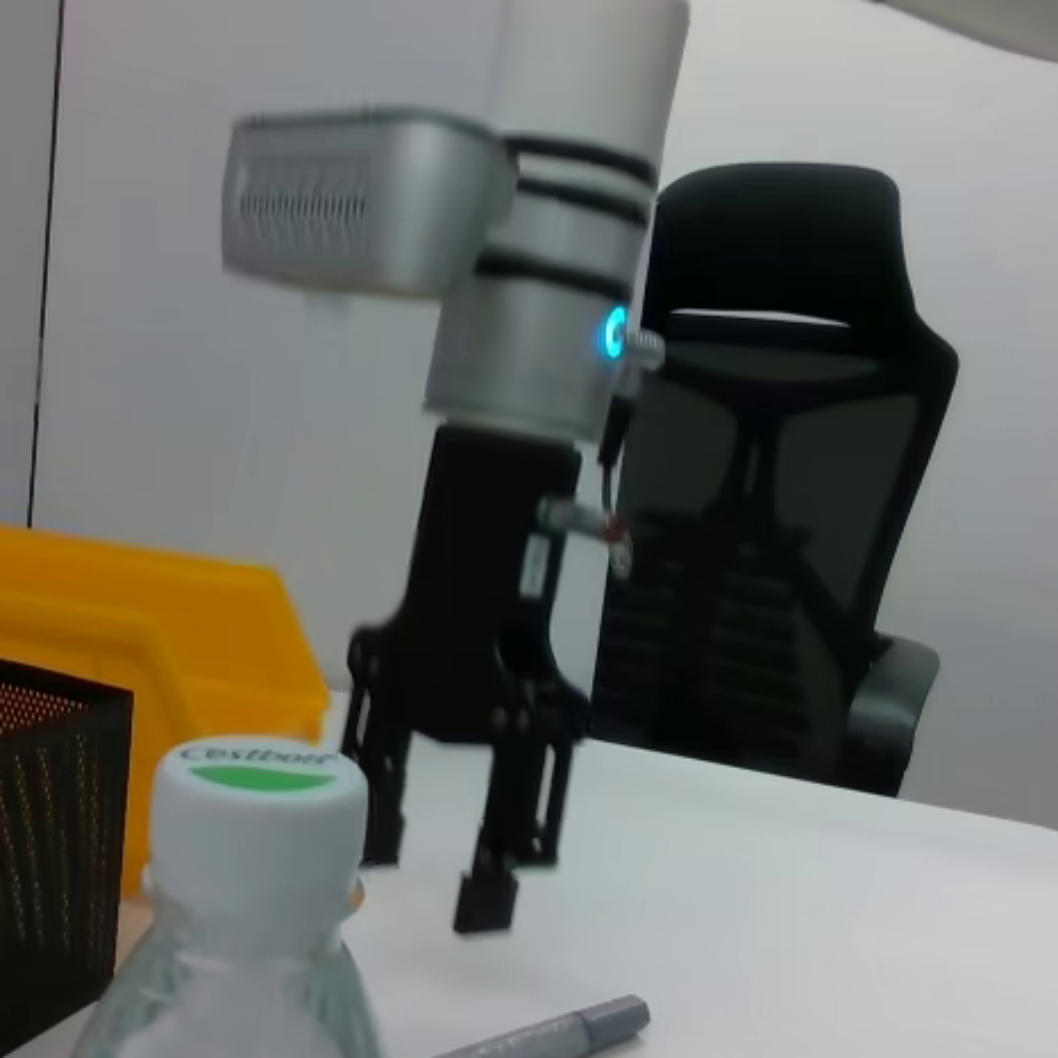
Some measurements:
**Sweeping a ruler's edge top-to-bottom across the picture, which object does it meet first, the bottle @ column 241, row 981 or the cap @ column 255, row 813?**
the cap

**Picture a shutter sliding up over the image from the bottom. Which gets covered first: the cap @ column 255, row 813 or the bottle @ column 241, row 981?**
the bottle

